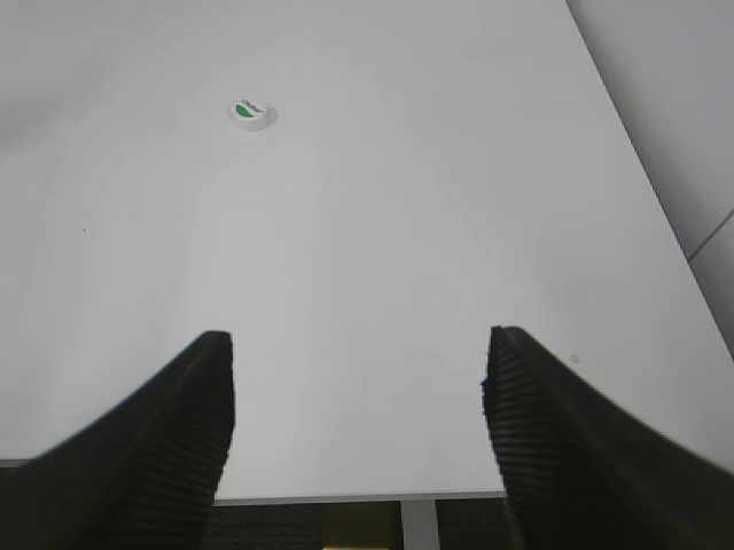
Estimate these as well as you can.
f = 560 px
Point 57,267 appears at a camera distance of 39.8 cm.
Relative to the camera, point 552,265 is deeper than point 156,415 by 35.5 cm.
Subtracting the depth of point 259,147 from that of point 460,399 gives -11.5 cm.
